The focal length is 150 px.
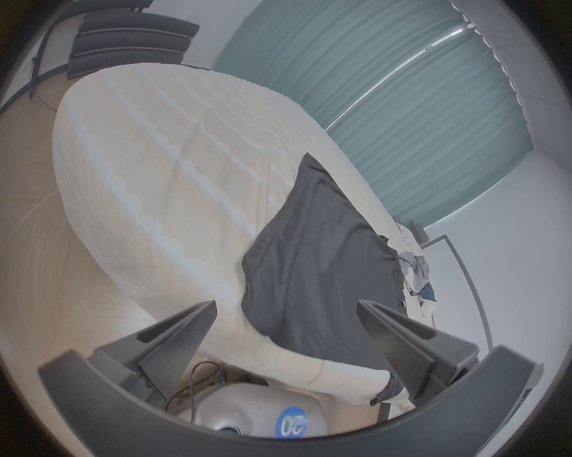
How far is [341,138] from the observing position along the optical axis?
1.43 meters

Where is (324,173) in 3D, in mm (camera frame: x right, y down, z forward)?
(118, -163, 438)

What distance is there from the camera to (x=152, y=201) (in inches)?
4.66

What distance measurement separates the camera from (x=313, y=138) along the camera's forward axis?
65.2cm

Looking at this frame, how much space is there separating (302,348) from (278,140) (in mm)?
421

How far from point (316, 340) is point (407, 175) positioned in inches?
75.71

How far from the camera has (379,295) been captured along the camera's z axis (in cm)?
33.3

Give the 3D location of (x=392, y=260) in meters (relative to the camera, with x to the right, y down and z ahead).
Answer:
(0.441, 0.133, 0.551)

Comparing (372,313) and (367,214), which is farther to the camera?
(367,214)

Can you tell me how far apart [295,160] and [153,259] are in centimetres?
35.1

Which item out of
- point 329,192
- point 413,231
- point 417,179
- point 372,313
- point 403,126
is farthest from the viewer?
point 413,231

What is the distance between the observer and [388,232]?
2.585ft

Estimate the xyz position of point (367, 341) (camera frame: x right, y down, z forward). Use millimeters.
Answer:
(149, 205, 221)

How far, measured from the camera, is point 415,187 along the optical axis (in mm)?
1411

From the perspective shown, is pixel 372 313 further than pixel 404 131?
No

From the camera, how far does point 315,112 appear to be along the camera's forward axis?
1368 millimetres

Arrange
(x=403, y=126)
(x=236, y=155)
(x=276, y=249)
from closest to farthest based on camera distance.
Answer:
1. (x=276, y=249)
2. (x=236, y=155)
3. (x=403, y=126)

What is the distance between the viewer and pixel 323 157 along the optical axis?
56.7 cm

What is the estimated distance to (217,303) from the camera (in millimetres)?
129

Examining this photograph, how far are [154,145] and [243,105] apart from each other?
0.32 metres

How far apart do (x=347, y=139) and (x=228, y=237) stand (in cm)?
172.3

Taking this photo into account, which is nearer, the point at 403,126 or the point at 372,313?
the point at 372,313

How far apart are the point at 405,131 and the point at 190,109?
1821mm
